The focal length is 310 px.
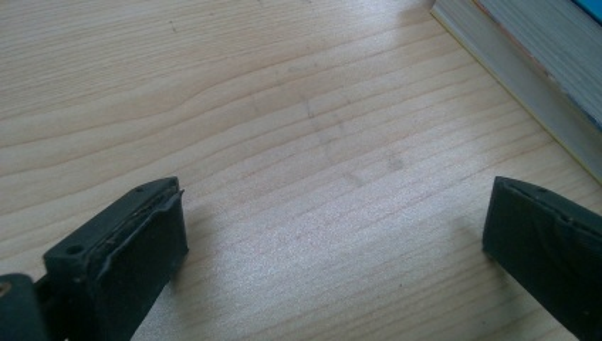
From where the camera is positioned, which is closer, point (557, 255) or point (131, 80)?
point (557, 255)

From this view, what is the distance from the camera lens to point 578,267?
61mm

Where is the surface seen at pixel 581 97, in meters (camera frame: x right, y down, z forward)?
(0.089, -0.023, 0.097)

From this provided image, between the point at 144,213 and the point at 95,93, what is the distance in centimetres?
8.4

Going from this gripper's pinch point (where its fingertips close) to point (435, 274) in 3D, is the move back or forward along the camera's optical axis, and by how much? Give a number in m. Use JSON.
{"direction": "back", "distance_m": 0.020}

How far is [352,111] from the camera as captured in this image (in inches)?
4.70

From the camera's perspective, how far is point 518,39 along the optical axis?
109 millimetres

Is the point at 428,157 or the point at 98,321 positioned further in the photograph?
the point at 428,157

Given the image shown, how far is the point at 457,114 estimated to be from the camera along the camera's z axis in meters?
0.119

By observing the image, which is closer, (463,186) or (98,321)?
(98,321)

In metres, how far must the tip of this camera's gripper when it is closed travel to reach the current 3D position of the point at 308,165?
0.012

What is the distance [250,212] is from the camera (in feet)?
0.336

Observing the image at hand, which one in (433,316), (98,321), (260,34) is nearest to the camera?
(98,321)

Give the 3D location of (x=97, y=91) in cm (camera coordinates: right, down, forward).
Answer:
(-8.3, -3.2, 12.4)

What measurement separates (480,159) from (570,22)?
48mm

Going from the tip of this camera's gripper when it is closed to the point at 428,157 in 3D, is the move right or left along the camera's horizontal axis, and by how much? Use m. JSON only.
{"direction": "right", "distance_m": 0.036}

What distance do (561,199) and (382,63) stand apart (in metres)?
0.084

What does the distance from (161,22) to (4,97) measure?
70mm

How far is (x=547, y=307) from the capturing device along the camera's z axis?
69 millimetres

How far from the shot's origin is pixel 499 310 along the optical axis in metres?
0.089

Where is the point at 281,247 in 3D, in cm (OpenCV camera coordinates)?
(-0.6, 2.4, 9.7)

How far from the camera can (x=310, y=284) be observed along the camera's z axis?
0.093 m

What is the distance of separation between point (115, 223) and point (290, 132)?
0.068 meters

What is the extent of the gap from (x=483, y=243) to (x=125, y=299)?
99mm

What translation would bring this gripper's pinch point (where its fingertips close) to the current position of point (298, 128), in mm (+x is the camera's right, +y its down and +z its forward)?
(-11, -23, 3)

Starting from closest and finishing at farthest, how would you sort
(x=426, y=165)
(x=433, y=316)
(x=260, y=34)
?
(x=433, y=316)
(x=426, y=165)
(x=260, y=34)

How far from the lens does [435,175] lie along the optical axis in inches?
4.24
